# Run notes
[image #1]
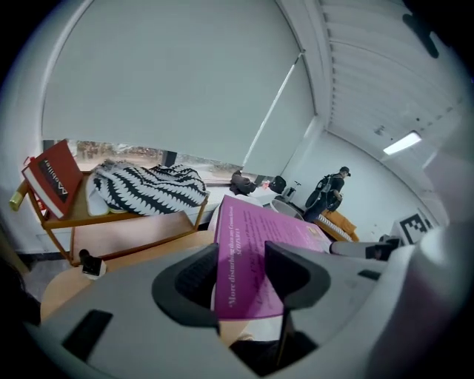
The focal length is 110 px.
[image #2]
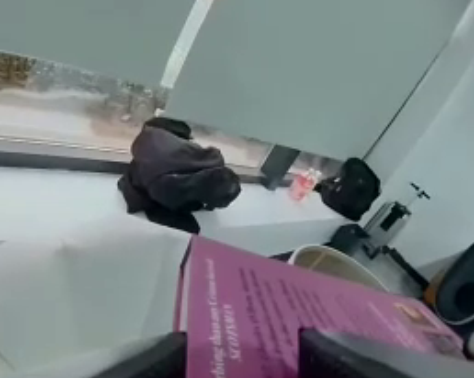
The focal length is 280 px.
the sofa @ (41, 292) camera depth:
0.49 m
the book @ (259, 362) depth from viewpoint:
0.09 m
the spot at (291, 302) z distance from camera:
0.12 m
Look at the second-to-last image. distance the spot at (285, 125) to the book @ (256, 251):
1.90 m
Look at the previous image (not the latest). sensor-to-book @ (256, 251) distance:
0.11 m
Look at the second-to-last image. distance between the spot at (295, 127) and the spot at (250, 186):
1.44 m
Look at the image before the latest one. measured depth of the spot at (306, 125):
2.12 m
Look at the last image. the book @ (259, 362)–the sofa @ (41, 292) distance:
0.59 m
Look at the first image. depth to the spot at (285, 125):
1.51 m
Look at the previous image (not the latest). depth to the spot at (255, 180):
2.17 m
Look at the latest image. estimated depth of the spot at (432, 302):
1.88 m
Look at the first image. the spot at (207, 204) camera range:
1.01 m
